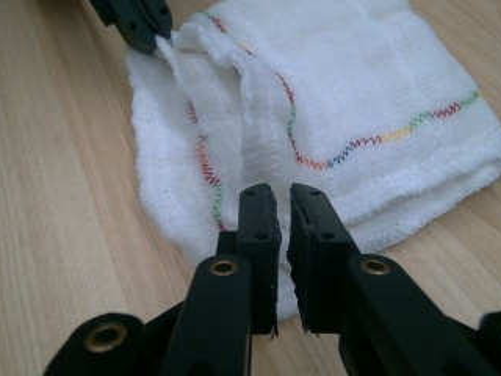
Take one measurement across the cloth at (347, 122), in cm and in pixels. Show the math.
True size ≈ 15.9 cm
Edge pixels: (136, 136), (493, 114)
Apparent size = √((493 - 136)² + (136 - 114)²) = 358 px
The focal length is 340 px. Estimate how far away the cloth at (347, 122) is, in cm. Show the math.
Distance from the camera = focal length × true size / apparent size = 340 × 15.9 / 358 = 15.1 cm
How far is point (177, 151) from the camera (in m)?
0.147
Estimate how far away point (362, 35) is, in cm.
15.4
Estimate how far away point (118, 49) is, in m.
0.194
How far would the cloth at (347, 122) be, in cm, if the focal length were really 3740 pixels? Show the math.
Distance from the camera = focal length × true size / apparent size = 3740 × 15.9 / 358 = 166.1 cm
